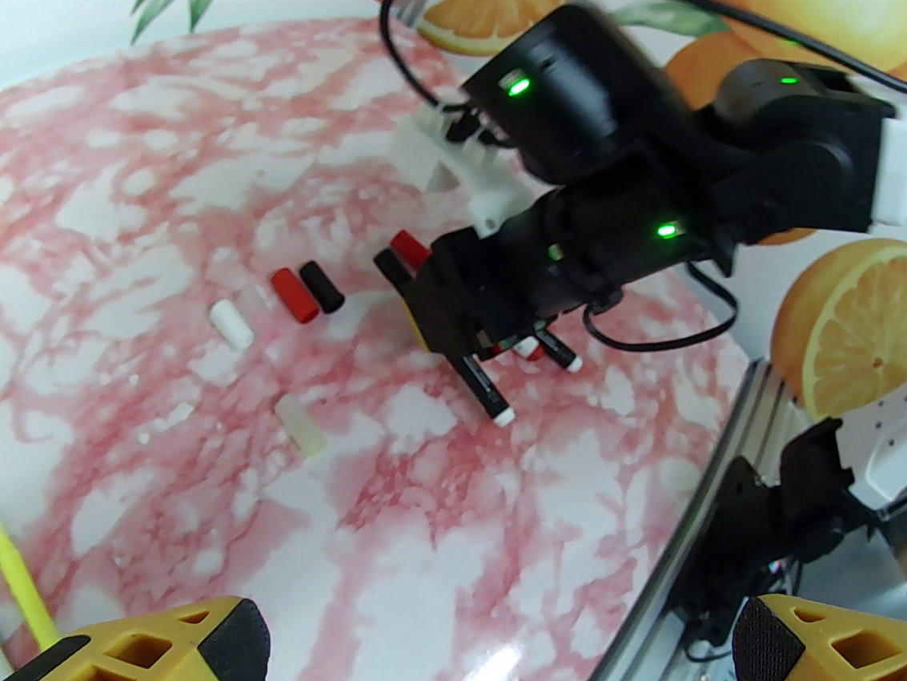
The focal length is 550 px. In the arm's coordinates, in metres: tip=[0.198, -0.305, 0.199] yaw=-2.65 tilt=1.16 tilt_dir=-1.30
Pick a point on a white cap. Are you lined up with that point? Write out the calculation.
White cap: pixel (234, 324)
Where the gripper would land if lowered vertically: (298, 666)
Error right in the picture ≈ -0.070 m
Error up in the picture ≈ 0.183 m
Picture right, in the arm's axes = (cos(yaw), sin(yaw)) = (cos(-2.65), sin(-2.65)) = (-0.882, -0.472)
Picture up, in the arm's axes = (-sin(yaw), cos(yaw)) = (0.472, -0.882)
Move = error right * picture right + error up * picture up = -0.070 * (-0.882, -0.472) + 0.183 * (0.472, -0.882) = (0.148, -0.128) m
Target = tip + move = (0.198, -0.305) + (0.148, -0.128) = (0.346, -0.433) m
Length of the move = sqrt(0.148^2 + (-0.128)^2) = 0.196 m
Lined up (within 0.02 m)? 0.196 >= 0.02, so no
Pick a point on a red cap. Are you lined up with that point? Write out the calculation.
Red cap: pixel (291, 297)
Where the gripper would land if lowered vertically: (298, 666)
Error right in the picture ≈ -0.039 m
Error up in the picture ≈ 0.217 m
Picture right, in the arm's axes = (cos(yaw), sin(yaw)) = (cos(-2.65), sin(-2.65)) = (-0.882, -0.472)
Picture up, in the arm's axes = (-sin(yaw), cos(yaw)) = (0.472, -0.882)
Move = error right * picture right + error up * picture up = -0.039 * (-0.882, -0.472) + 0.217 * (0.472, -0.882) = (0.137, -0.173) m
Target = tip + move = (0.198, -0.305) + (0.137, -0.173) = (0.335, -0.478) m
Length of the move = sqrt(0.137^2 + (-0.173)^2) = 0.221 m
Lined up (within 0.02 m)? 0.221 >= 0.02, so no
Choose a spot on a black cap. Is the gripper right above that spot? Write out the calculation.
Black cap: pixel (323, 287)
Where the gripper would land if lowered vertically: (298, 666)
Error right in the picture ≈ -0.021 m, after correcting for the viewing angle (in raw pixels, the point is right of the landing spot)
Error up in the picture ≈ 0.232 m
Picture right, in the arm's axes = (cos(yaw), sin(yaw)) = (cos(-2.65), sin(-2.65)) = (-0.882, -0.472)
Picture up, in the arm's axes = (-sin(yaw), cos(yaw)) = (0.472, -0.882)
Move = error right * picture right + error up * picture up = -0.021 * (-0.882, -0.472) + 0.232 * (0.472, -0.882) = (0.128, -0.195) m
Target = tip + move = (0.198, -0.305) + (0.128, -0.195) = (0.326, -0.500) m
Length of the move = sqrt(0.128^2 + (-0.195)^2) = 0.233 m
Lined up (within 0.02 m)? 0.233 >= 0.02, so no
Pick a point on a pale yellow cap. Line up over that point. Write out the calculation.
Pale yellow cap: pixel (302, 430)
Where the gripper would land if lowered vertically: (298, 666)
Error right in the picture ≈ -0.014 m
Error up in the picture ≈ 0.130 m
Picture right, in the arm's axes = (cos(yaw), sin(yaw)) = (cos(-2.65), sin(-2.65)) = (-0.882, -0.472)
Picture up, in the arm's axes = (-sin(yaw), cos(yaw)) = (0.472, -0.882)
Move = error right * picture right + error up * picture up = -0.014 * (-0.882, -0.472) + 0.130 * (0.472, -0.882) = (0.074, -0.108) m
Target = tip + move = (0.198, -0.305) + (0.074, -0.108) = (0.272, -0.413) m
Length of the move = sqrt(0.074^2 + (-0.108)^2) = 0.131 m
Lined up already (within 0.02 m)? 0.131 >= 0.02, so no
